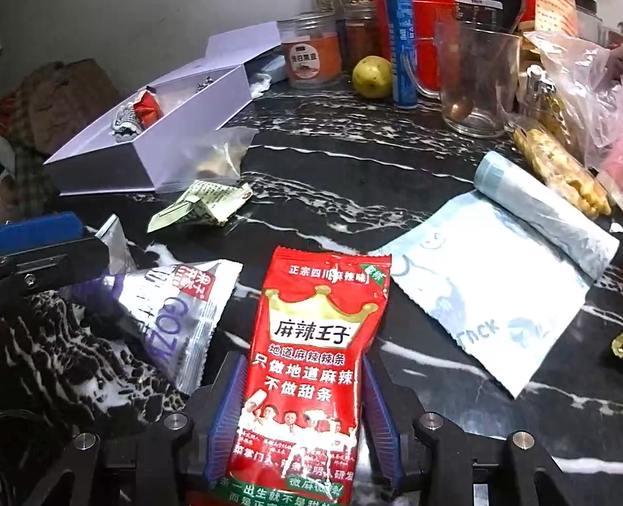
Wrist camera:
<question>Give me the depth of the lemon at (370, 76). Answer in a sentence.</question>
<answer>The lemon at (370, 76) has a depth from the camera of 13 in.</answer>
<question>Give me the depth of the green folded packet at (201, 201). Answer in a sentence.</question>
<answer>The green folded packet at (201, 201) has a depth from the camera of 8 in.</answer>
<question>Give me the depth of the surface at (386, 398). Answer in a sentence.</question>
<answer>The surface at (386, 398) has a depth from the camera of 3 in.</answer>
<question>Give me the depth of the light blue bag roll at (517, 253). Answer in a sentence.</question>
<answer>The light blue bag roll at (517, 253) has a depth from the camera of 7 in.</answer>
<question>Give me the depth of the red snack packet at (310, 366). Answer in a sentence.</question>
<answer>The red snack packet at (310, 366) has a depth from the camera of 5 in.</answer>
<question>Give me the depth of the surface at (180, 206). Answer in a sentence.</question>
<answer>The surface at (180, 206) has a depth from the camera of 8 in.</answer>
